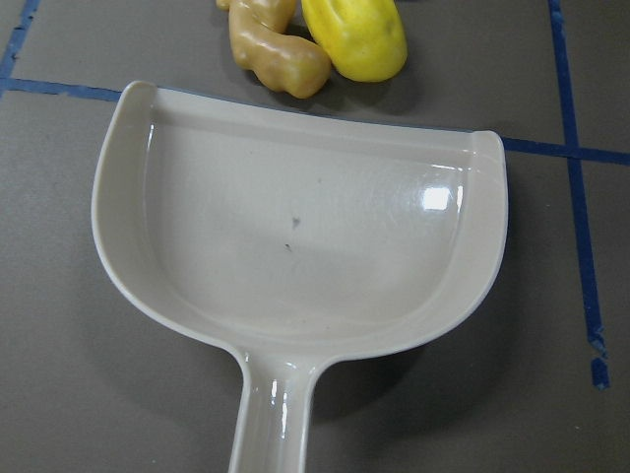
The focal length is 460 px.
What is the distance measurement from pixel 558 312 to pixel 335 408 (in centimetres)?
14.8

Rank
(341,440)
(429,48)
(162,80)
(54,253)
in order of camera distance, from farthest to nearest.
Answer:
(429,48) → (162,80) → (54,253) → (341,440)

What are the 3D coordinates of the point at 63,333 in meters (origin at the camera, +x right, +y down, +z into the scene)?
(-0.140, 0.052, 0.254)

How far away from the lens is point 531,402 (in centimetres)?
26.0

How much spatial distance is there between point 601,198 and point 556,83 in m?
0.094

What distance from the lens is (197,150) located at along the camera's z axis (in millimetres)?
297

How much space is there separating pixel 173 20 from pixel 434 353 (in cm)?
29.1

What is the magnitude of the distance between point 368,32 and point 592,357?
0.240 m

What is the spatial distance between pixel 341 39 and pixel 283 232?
0.129m

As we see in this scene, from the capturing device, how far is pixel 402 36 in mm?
300

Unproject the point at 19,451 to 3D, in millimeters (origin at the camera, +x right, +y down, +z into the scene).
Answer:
(-152, 109, 233)

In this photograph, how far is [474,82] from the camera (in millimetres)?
334

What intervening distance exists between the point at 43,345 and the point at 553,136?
35.1cm

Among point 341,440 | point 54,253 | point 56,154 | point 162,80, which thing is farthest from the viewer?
point 162,80

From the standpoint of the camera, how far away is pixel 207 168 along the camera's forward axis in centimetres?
29.3

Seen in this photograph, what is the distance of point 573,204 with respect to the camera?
0.304m

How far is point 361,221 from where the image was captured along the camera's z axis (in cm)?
28.7

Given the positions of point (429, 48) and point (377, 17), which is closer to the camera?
point (377, 17)

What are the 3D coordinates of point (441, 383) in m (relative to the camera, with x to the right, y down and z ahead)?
(0.071, 0.082, 0.259)

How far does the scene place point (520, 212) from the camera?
11.80 inches

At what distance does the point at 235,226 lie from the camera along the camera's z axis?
28.0cm

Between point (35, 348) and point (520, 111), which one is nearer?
point (35, 348)

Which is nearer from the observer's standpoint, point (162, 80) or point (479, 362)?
point (479, 362)
